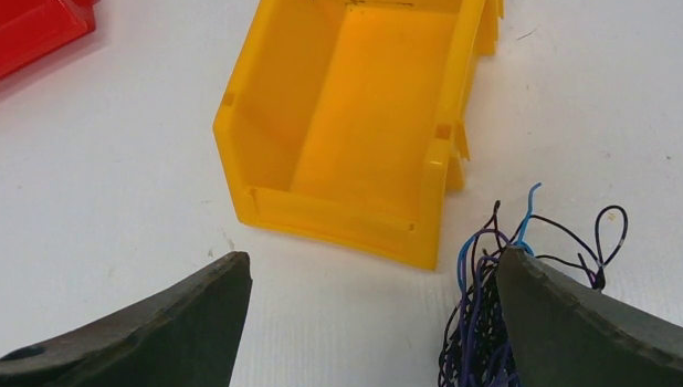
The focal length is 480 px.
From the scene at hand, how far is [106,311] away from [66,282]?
0.142 ft

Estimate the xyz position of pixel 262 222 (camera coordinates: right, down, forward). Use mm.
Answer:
(-45, 17, 278)

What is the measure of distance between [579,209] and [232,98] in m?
0.197

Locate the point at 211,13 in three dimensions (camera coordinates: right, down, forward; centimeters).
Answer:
(-10.1, -14.1, 38.4)

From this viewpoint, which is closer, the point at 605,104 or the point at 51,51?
the point at 605,104

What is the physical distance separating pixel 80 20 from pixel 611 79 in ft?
1.249

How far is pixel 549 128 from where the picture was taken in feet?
0.895

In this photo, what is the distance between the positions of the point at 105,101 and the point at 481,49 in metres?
0.291

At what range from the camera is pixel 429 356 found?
0.258 m

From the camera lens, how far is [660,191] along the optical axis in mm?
244

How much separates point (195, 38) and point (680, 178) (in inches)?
13.60

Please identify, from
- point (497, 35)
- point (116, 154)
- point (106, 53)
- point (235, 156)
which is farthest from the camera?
point (106, 53)

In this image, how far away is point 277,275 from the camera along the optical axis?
0.301m

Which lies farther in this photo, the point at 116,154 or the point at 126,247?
the point at 116,154

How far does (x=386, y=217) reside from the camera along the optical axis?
0.241m

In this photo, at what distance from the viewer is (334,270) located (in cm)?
29.0

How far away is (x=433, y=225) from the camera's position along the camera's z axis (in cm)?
22.9

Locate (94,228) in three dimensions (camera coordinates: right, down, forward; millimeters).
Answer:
(-178, 25, 358)

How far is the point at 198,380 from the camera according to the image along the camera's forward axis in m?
0.108

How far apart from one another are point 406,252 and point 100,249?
23.1 centimetres

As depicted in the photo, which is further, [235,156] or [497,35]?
[497,35]

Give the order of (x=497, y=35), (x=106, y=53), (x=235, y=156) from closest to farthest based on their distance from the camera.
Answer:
(x=235, y=156), (x=497, y=35), (x=106, y=53)

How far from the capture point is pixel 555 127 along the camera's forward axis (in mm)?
272
